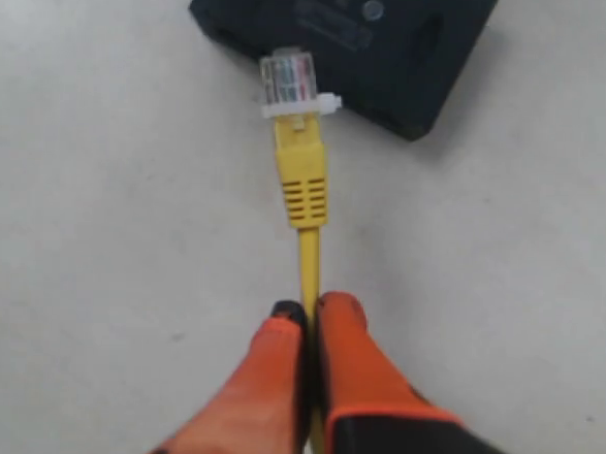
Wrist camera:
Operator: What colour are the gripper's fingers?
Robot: Orange-red and black
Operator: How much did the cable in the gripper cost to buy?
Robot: I can't tell what the cable cost from a photo.
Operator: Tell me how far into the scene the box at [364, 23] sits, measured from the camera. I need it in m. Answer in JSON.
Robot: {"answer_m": 0.152}
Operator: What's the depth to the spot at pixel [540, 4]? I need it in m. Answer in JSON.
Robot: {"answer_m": 0.183}
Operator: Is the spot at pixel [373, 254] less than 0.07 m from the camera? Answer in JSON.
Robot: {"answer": false}
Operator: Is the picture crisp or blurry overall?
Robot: Blurry
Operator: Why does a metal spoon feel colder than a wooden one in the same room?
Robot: Metal conducts heat away from your hand faster than wood does.
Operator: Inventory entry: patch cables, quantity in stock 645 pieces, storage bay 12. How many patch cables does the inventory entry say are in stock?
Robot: The entry lists 645 pieces in stock.
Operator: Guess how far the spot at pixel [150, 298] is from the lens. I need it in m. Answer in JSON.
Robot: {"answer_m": 0.177}
